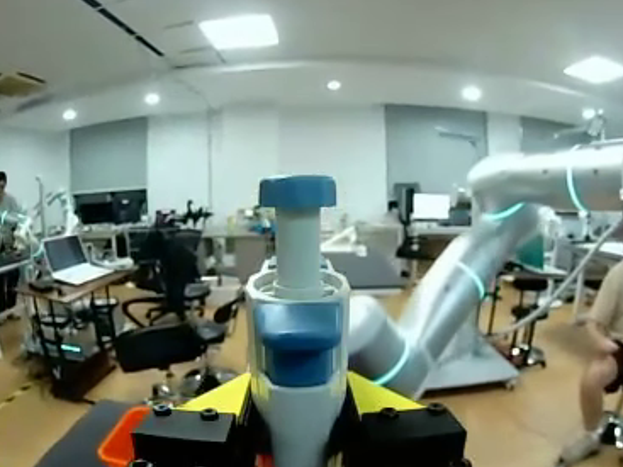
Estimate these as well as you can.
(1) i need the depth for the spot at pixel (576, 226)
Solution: Roughly 387.0 cm.
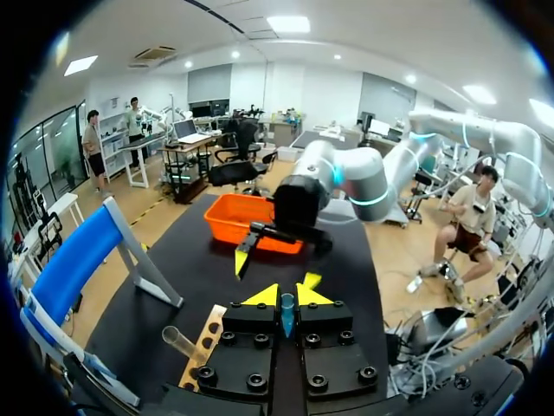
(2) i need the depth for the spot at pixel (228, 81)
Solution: Roughly 416.3 cm.
